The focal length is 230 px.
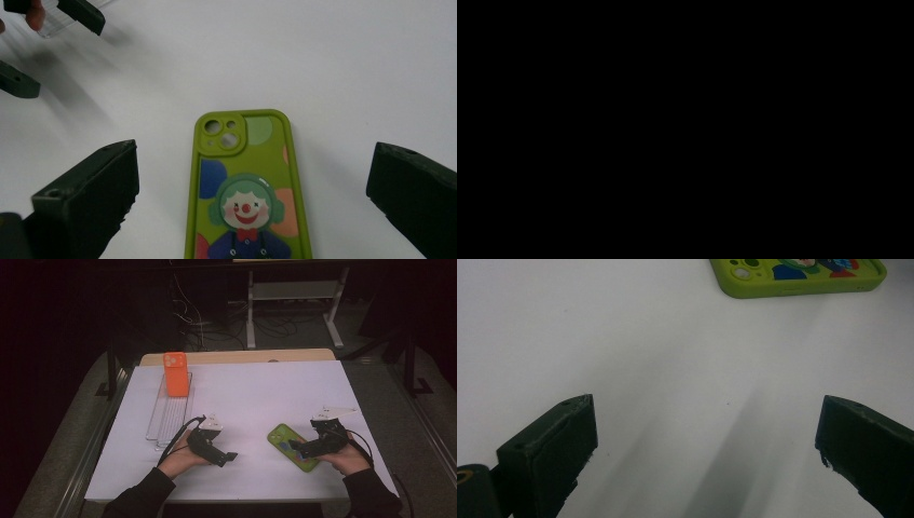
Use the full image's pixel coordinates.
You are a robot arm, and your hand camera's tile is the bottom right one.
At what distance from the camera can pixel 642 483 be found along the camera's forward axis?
0.370 feet

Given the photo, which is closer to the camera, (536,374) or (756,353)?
(536,374)

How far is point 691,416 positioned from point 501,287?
0.525 feet

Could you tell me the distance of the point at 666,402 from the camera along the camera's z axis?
134mm

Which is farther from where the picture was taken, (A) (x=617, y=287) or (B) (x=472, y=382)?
(A) (x=617, y=287)

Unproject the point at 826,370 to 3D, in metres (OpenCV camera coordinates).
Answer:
(0.097, -0.012, 0.159)

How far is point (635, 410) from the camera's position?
0.425ft

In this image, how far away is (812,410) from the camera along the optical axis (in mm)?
143

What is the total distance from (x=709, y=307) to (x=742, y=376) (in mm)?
62

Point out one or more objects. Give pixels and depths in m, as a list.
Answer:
- green case (797, 277): 0.184 m

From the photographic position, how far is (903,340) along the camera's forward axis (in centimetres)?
18.3

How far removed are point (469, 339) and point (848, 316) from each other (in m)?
0.268

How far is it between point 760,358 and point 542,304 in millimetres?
153

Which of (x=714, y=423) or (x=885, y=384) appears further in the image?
(x=885, y=384)

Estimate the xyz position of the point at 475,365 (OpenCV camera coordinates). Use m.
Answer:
(-0.119, -0.013, 0.132)

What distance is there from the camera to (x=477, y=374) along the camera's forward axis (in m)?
0.129

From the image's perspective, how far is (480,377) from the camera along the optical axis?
0.423 ft

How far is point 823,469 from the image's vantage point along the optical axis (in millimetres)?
126
